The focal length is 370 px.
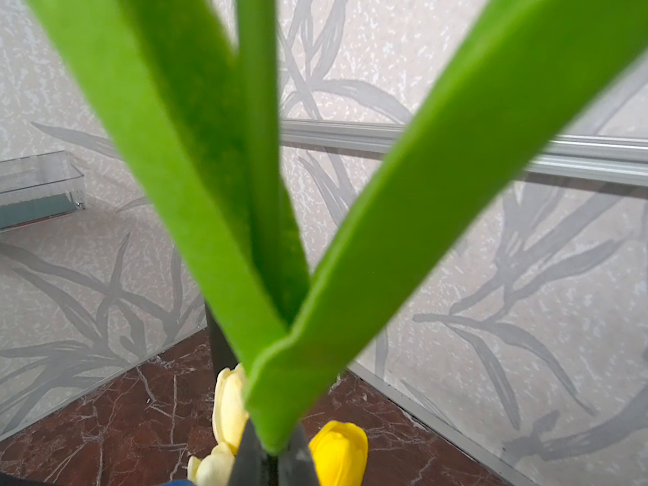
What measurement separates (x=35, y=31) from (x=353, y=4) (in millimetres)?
494

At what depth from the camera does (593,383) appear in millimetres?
450

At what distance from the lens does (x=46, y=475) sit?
50.6 cm

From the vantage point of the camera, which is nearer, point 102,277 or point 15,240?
point 15,240

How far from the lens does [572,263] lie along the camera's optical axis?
42.2 centimetres

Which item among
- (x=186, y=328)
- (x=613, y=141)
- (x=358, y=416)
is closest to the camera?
(x=613, y=141)

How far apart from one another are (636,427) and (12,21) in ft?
3.035

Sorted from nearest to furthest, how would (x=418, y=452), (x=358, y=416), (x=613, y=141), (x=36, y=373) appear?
1. (x=613, y=141)
2. (x=418, y=452)
3. (x=358, y=416)
4. (x=36, y=373)

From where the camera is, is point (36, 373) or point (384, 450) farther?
point (36, 373)

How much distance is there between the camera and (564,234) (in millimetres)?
417

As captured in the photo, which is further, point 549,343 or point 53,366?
point 53,366

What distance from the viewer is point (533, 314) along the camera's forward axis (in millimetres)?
469

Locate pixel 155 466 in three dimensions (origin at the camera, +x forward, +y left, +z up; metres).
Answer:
(0.524, 0.246, -0.301)

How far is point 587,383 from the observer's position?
1.490 feet

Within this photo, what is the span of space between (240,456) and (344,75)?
527 millimetres

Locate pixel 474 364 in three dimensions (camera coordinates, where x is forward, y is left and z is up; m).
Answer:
(0.546, -0.195, -0.150)

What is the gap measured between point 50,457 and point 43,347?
0.641ft

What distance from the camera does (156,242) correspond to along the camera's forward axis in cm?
74.7

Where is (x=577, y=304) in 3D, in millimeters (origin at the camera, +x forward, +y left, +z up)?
(434, -256, -58)

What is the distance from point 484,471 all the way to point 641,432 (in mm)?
174

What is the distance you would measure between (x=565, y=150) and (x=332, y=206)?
344 mm

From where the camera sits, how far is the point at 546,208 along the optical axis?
1.375 feet

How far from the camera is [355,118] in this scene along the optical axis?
0.540 meters
